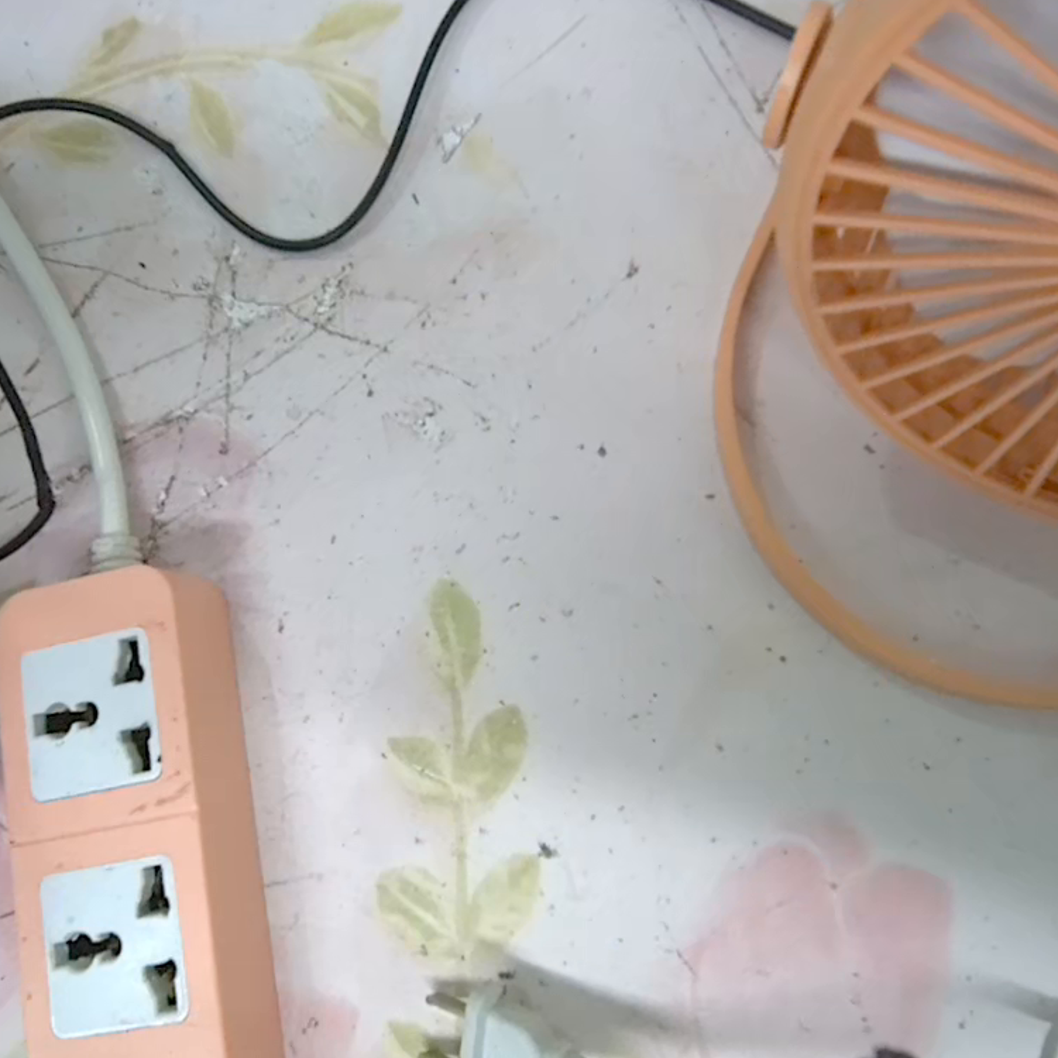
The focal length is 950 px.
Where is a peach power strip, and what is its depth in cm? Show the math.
Position in the image: (144, 926)
Opposite edges: (22, 968), (270, 950)
Apparent size = √((270 - 22)² + (968 - 950)²) = 249 px
Actual size ≈ 5.7 cm
Depth = focal length × actual size / apparent size = 950 × 5.7 / 249 = 21.7 cm
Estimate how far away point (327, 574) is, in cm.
25.0
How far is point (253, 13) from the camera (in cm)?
27.8
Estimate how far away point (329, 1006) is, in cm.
23.5
